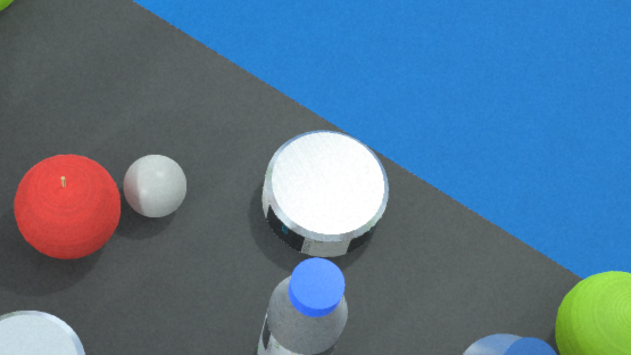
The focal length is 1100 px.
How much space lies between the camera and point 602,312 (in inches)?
27.46

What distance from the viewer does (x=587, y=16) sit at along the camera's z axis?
1.828 metres

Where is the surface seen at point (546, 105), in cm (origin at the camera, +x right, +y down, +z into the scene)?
(36.1, -11.3, 174.0)

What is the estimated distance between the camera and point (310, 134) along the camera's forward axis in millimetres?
765

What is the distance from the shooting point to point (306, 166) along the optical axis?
75.4 centimetres

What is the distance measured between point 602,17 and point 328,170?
1199mm

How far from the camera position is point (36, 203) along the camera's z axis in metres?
0.691

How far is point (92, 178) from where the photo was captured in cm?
70.3

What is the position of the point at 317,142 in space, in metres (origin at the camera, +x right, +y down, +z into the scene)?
(0.002, -0.024, 0.763)

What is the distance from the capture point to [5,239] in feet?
2.426

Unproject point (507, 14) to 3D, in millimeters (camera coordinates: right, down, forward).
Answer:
(313, -266, 1810)

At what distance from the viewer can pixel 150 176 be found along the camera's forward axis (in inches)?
28.63

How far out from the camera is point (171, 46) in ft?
2.706
